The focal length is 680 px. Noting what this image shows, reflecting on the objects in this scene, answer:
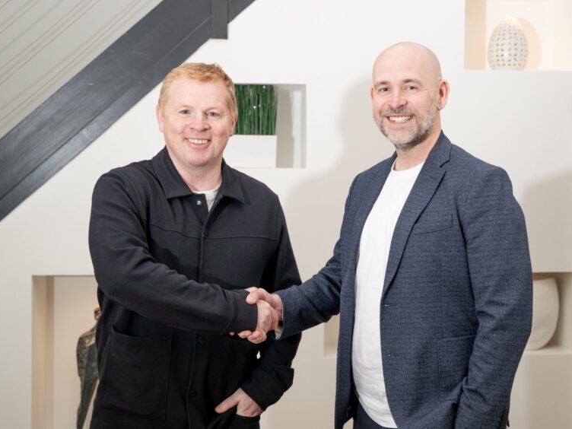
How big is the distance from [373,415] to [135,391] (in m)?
0.59

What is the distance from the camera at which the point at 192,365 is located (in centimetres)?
173

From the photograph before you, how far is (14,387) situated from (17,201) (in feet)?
2.37

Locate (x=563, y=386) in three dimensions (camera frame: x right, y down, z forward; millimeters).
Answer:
(1145, 708, 2804)

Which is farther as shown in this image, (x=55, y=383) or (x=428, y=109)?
(x=55, y=383)

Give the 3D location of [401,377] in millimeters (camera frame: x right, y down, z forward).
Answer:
(261, 370, 1543)

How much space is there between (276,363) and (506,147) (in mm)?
1447

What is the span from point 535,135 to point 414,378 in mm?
1592

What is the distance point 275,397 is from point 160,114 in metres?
0.83

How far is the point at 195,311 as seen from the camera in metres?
1.62

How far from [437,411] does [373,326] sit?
25 centimetres

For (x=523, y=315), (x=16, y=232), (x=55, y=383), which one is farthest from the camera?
(x=55, y=383)

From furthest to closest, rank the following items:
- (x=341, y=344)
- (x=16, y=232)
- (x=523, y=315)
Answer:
(x=16, y=232) > (x=341, y=344) > (x=523, y=315)

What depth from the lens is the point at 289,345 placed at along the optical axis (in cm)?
194

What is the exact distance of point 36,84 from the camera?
2755 mm

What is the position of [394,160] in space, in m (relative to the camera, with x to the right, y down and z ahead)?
(0.29, -0.14, 1.83)

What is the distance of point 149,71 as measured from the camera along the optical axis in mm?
2689

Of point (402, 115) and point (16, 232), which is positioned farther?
point (16, 232)

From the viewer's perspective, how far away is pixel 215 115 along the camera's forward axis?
180 centimetres

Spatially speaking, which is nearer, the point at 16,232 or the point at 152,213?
the point at 152,213

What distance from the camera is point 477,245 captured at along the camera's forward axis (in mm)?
1483

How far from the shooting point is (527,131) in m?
2.77

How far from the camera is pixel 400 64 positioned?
1.70 meters
